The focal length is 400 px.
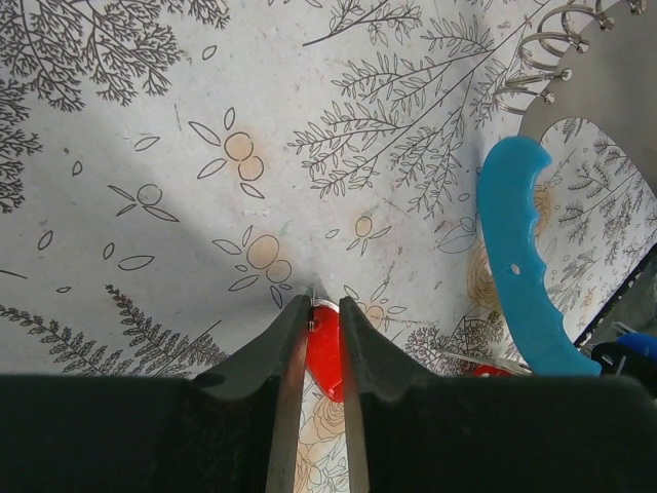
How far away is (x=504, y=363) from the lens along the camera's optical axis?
22.3 centimetres

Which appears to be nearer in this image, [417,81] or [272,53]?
[272,53]

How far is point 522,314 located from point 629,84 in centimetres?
10.0

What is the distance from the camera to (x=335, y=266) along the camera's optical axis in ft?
0.515

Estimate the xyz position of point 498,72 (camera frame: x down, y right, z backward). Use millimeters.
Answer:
(-81, 76, -179)

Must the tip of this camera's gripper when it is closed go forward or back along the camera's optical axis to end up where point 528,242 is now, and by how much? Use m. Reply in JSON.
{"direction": "forward", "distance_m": 0.022}

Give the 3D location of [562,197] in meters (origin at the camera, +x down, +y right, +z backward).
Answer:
(-0.031, 0.132, -0.225)

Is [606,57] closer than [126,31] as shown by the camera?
No

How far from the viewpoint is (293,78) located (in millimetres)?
132

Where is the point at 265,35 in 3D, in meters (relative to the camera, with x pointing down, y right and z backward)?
(-0.068, -0.021, -0.124)

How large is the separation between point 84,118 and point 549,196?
0.717 ft

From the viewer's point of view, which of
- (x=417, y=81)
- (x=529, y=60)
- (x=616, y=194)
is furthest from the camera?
(x=616, y=194)

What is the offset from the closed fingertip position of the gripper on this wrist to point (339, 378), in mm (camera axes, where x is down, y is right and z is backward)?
(32, 7, -11)

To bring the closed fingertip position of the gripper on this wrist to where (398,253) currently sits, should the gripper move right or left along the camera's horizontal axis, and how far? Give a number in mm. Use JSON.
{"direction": "right", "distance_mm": 33}

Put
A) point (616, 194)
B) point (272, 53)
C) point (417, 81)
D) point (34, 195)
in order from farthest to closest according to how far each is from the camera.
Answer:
point (616, 194) > point (417, 81) > point (272, 53) > point (34, 195)

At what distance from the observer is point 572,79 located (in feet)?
0.473

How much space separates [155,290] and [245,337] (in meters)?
0.036

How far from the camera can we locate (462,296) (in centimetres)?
20.0

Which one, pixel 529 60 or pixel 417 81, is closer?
pixel 417 81

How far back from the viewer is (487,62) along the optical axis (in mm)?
174

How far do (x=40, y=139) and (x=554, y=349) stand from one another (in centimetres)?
19.9

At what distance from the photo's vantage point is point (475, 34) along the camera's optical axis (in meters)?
0.167

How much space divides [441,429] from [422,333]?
6.51 inches

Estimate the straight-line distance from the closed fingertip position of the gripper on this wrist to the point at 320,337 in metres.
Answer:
0.015

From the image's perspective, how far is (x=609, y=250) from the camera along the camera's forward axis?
0.875 feet

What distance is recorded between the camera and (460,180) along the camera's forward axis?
18.1 centimetres

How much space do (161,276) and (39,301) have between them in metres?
0.032
